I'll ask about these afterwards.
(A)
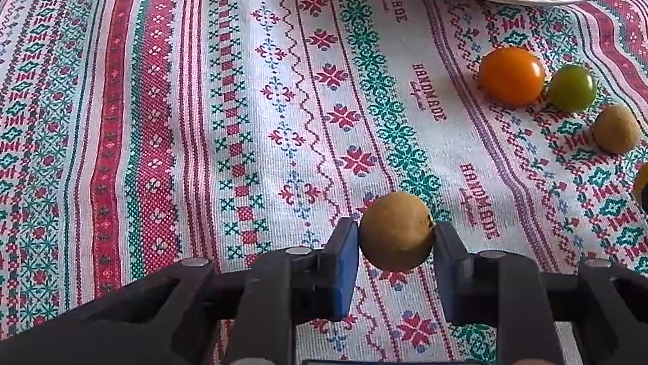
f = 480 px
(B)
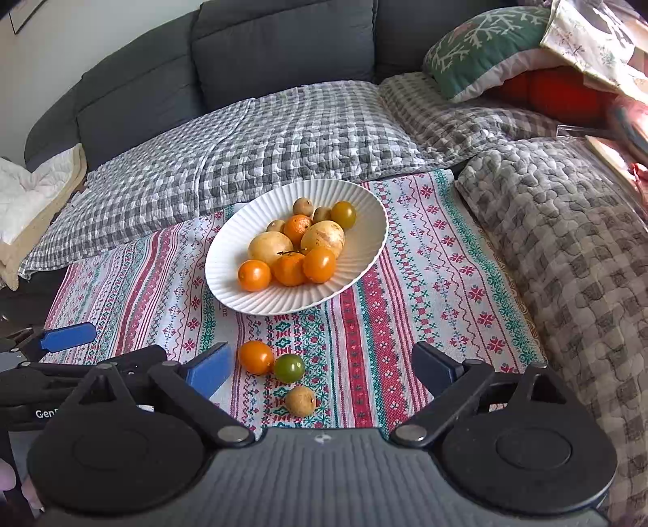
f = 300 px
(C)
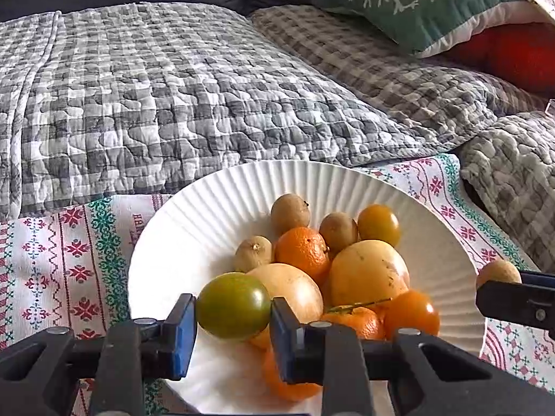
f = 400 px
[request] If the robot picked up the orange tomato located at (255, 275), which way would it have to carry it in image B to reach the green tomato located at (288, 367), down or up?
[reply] down
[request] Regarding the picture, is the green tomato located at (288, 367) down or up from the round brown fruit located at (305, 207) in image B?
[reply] down
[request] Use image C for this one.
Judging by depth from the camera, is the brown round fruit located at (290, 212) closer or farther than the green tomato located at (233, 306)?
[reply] farther
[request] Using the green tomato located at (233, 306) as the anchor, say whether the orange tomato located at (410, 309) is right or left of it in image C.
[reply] right
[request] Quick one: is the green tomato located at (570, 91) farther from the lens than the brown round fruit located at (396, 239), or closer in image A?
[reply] farther
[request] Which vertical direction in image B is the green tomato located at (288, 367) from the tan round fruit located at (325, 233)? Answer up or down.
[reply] down
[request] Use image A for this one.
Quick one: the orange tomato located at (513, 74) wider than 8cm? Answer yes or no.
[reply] No.
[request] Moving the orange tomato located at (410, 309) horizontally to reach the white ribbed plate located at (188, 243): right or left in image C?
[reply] left
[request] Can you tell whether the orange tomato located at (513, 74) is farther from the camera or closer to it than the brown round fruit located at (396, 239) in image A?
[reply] farther
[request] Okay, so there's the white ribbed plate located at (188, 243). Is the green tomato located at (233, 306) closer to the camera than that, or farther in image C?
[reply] closer
